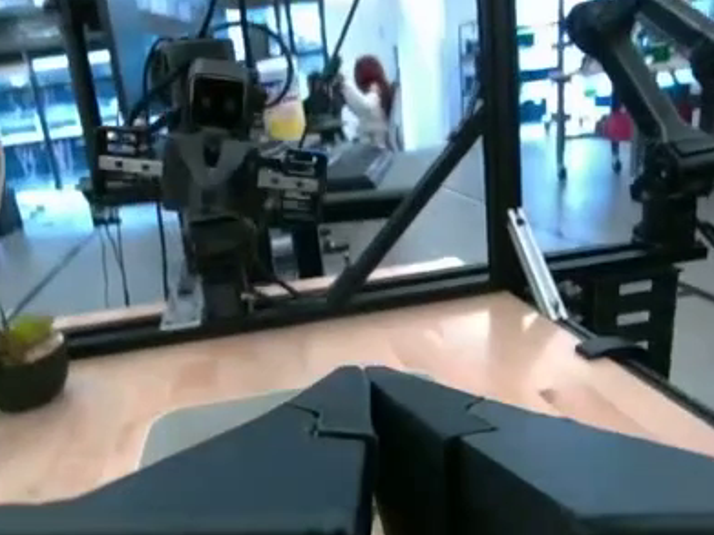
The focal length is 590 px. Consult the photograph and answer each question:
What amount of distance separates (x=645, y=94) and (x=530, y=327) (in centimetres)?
36.6

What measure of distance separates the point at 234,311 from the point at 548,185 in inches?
150.37

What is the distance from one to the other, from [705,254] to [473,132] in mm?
371

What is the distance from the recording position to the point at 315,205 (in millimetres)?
496

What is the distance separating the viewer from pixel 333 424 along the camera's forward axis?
0.233 feet

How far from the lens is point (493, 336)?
65.2 centimetres

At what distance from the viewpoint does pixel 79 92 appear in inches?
49.13

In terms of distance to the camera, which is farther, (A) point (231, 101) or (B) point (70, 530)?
(A) point (231, 101)

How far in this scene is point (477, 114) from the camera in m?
0.729

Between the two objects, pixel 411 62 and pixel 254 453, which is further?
pixel 411 62

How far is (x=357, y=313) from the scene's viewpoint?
0.753m

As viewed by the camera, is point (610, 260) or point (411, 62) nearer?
point (610, 260)

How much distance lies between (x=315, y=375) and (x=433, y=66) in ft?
11.283

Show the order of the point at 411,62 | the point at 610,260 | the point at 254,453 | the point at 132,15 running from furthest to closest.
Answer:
the point at 411,62
the point at 132,15
the point at 610,260
the point at 254,453

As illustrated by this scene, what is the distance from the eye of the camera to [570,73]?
4.194 m

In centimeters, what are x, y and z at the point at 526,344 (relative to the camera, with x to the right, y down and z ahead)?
(17.4, 8.0, 63.0)

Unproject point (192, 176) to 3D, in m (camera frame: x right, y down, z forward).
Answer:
(-0.118, -0.065, 0.414)

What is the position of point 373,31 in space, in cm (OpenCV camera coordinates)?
(8.9, -143.4, 366.4)

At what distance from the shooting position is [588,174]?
14.315 feet

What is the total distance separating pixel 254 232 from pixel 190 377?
0.641 feet

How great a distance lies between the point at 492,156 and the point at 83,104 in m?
0.948

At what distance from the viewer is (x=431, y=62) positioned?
3721mm

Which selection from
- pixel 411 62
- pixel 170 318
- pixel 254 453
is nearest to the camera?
pixel 254 453
